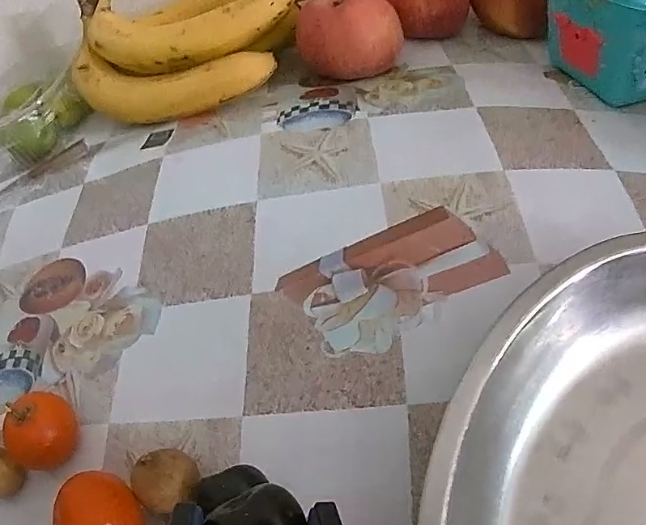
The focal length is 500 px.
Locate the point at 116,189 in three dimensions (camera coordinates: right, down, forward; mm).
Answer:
(-134, -54, 311)

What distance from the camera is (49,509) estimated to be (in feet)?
0.586

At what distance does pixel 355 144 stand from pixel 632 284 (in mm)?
168

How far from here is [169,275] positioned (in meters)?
0.250

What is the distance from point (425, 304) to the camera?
0.684 ft

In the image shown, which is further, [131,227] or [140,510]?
[131,227]

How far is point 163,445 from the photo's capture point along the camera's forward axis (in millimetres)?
190

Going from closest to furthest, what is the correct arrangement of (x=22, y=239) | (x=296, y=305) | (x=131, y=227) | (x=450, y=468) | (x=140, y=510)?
(x=450, y=468) < (x=140, y=510) < (x=296, y=305) < (x=131, y=227) < (x=22, y=239)

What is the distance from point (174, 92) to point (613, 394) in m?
0.321

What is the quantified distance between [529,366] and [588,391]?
0.108 ft

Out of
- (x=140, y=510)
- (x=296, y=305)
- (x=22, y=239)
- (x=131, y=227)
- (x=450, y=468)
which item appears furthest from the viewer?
(x=22, y=239)

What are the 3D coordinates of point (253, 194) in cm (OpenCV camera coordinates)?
(-3.7, -3.8, 27.3)

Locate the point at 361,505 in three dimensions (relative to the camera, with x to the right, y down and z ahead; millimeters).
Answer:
(16, 85, 161)

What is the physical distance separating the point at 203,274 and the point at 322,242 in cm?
6.1

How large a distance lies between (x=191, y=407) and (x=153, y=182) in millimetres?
163

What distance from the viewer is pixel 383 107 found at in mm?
303

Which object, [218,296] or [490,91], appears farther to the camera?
[490,91]

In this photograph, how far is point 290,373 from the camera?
0.201m

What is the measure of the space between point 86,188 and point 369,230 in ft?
0.684

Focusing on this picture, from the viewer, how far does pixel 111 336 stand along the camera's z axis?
23.5 cm

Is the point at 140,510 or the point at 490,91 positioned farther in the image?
the point at 490,91

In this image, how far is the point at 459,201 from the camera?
0.241 m

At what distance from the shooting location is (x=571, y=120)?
0.272 meters
